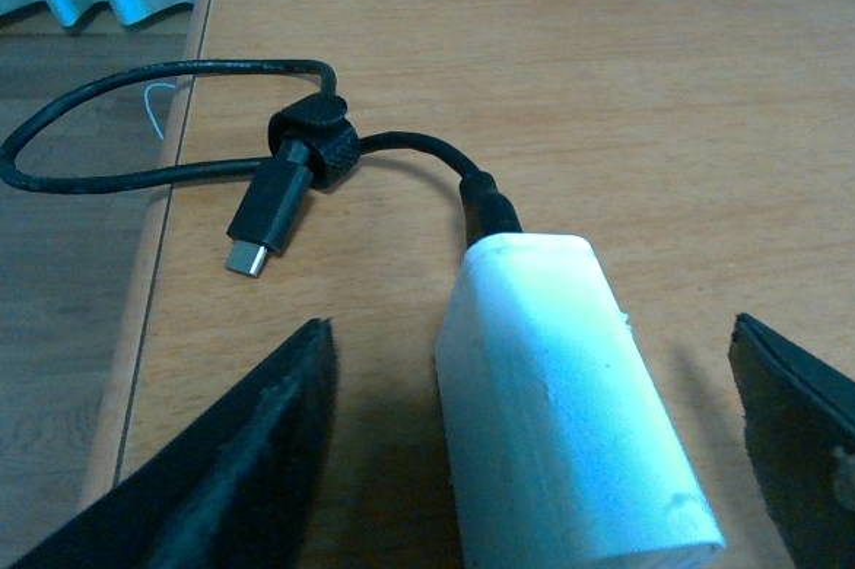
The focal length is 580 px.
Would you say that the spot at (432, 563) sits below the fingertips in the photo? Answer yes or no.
Yes.
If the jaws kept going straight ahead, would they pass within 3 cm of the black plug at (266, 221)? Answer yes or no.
No
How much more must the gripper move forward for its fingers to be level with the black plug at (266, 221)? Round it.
Close to 3 cm.
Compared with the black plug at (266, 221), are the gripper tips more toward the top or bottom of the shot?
The gripper tips are closer to the bottom edge than the black plug at (266, 221).
